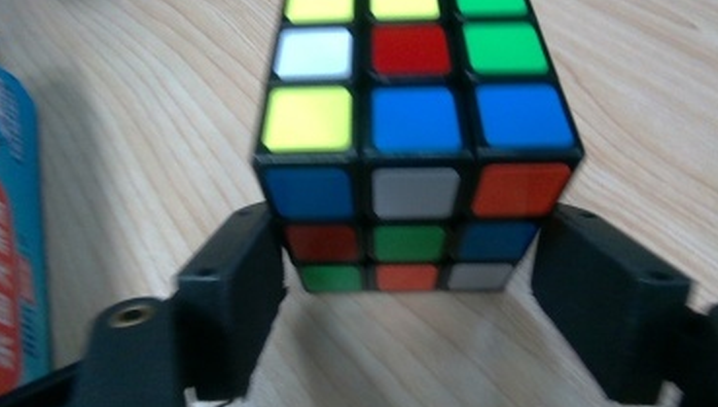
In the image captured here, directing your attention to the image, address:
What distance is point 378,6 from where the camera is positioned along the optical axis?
0.080 m

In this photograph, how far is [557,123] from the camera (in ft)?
0.202

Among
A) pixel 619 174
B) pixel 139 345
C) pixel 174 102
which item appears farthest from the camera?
pixel 174 102

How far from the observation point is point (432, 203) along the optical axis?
2.69 inches

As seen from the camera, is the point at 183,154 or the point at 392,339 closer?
the point at 392,339

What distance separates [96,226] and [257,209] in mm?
78

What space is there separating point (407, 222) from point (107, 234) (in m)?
0.103

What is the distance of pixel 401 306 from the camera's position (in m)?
0.113

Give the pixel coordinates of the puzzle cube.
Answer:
[413,143]

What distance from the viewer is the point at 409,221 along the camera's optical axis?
7.3 centimetres

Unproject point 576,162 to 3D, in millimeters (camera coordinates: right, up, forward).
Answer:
(31, 6, 60)

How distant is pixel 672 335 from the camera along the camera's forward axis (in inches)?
2.44

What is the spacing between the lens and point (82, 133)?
156mm

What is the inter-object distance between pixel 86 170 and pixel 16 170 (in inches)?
0.91

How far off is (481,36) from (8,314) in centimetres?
11.1

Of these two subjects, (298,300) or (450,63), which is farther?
(298,300)

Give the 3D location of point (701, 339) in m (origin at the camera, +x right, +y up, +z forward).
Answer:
(0.049, -0.020, 0.059)

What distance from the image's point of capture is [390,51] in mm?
72
